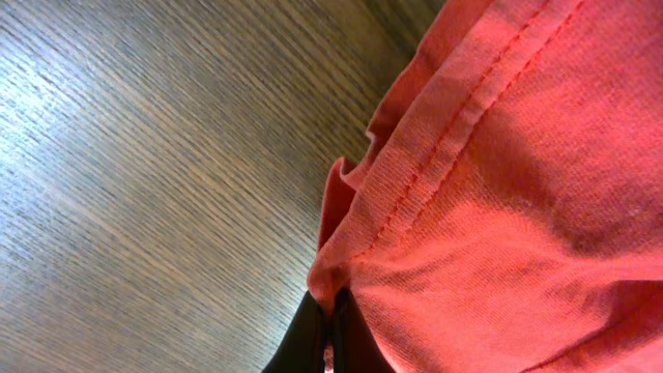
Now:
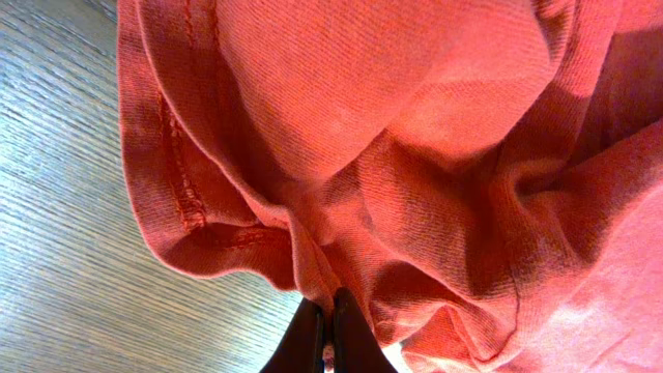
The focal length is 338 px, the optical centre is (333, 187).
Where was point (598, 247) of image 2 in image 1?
out of view
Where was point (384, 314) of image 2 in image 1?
out of view
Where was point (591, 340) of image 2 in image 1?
out of view
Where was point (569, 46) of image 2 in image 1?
out of view
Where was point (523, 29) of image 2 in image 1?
out of view
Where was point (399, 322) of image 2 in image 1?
out of view
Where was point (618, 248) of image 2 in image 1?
out of view
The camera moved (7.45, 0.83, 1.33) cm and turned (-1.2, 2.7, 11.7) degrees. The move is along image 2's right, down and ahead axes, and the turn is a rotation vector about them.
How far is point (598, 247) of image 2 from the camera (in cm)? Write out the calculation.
Match in image 1: out of view, so can't triangulate
Depth ≈ 9.8 cm
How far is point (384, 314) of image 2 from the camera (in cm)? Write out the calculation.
Match in image 1: out of view, so can't triangulate
Depth ≈ 11.7 cm
